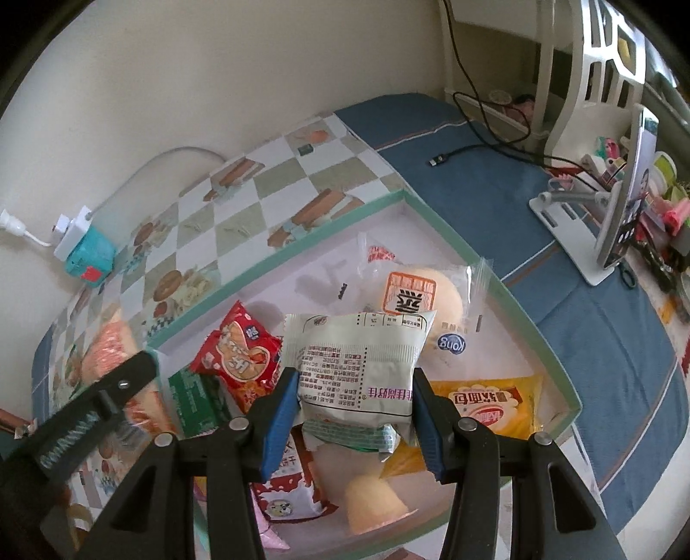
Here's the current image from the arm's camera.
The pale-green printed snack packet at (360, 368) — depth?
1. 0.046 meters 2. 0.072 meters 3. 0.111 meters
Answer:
3.
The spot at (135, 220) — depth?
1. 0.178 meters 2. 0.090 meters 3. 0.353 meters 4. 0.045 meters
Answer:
3.
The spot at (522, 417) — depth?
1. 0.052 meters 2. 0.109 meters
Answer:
2.
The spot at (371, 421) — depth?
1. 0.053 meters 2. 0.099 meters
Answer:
2.
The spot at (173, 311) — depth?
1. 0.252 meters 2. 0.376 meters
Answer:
1.
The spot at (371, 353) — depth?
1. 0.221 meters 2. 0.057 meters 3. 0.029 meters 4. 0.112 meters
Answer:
4.
